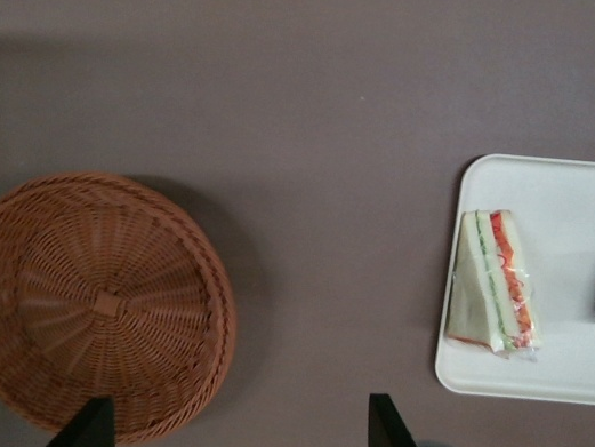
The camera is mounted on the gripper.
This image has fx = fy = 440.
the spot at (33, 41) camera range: 46.6 cm
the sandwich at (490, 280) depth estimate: 45.0 cm
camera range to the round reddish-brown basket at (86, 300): 49.6 cm
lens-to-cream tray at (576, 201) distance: 45.9 cm
